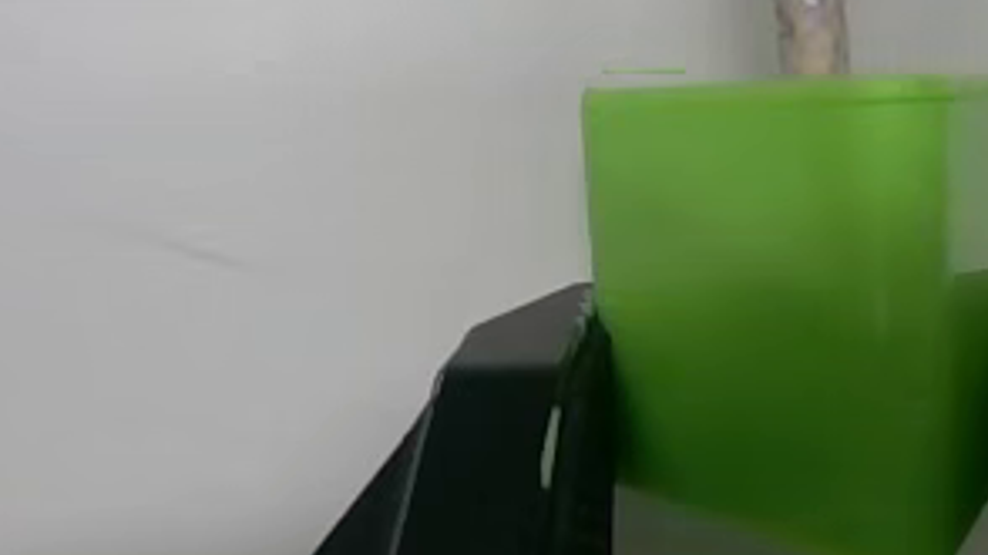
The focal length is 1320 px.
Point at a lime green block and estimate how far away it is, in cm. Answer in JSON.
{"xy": [808, 237], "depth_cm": 8.0}
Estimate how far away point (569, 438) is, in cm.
7.5
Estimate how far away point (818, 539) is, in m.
0.083
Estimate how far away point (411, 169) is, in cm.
10.9
